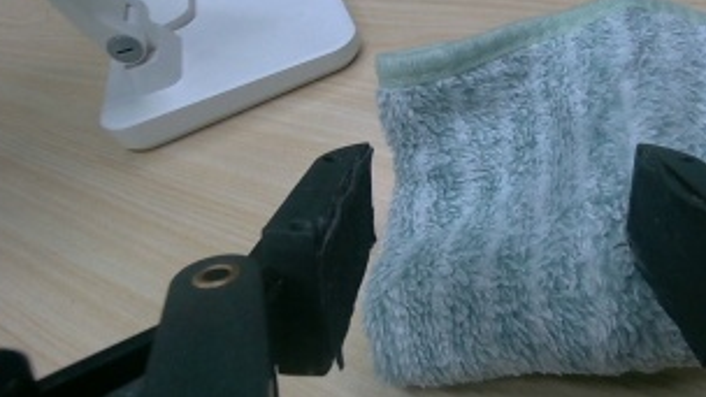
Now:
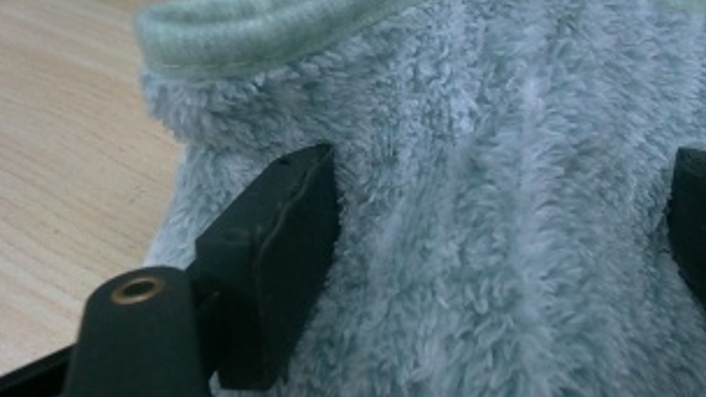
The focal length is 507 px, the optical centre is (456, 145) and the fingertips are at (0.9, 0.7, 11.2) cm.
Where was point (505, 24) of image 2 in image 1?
[603, 49]
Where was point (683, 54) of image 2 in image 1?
out of view
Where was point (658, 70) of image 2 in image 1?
out of view
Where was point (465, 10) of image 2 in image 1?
[575, 44]
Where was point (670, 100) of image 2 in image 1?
out of view
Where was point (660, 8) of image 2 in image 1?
out of view
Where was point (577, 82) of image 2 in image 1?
[656, 81]
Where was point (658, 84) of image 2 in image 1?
out of view
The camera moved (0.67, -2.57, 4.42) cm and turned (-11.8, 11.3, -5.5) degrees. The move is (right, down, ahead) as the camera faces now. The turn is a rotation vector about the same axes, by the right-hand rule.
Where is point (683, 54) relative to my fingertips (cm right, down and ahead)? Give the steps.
Match in image 1: out of view, so can't triangulate
Estimated depth ≈ 10.8 cm
Right of the camera = (x - centre x) * depth / focal length = (683 - 456) * 10.8 / 507 = 4.8 cm
Down from the camera = (y - centre y) * depth / focal length = (54 - 145) * 10.8 / 507 = -1.9 cm
Offset = (right, down, depth) - fingertips = (4.8, -1.9, 10.8) - (0.9, 0.7, 11.2) = (3.9, -2.6, -0.4) cm
Would the fingertips close on that exact spot? no
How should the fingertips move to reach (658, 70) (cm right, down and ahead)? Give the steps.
Match in image 1: out of view, so can't triangulate
Estimated depth ≈ 10.5 cm
Right of the camera = (x - centre x) * depth / focal length = (658 - 456) * 10.5 / 507 = 4.2 cm
Down from the camera = (y - centre y) * depth / focal length = (70 - 145) * 10.5 / 507 = -1.6 cm
Offset = (right, down, depth) - fingertips = (4.2, -1.6, 10.5) - (0.9, 0.7, 11.2) = (3.3, -2.3, -0.7) cm
Would the fingertips close on that exact spot? no
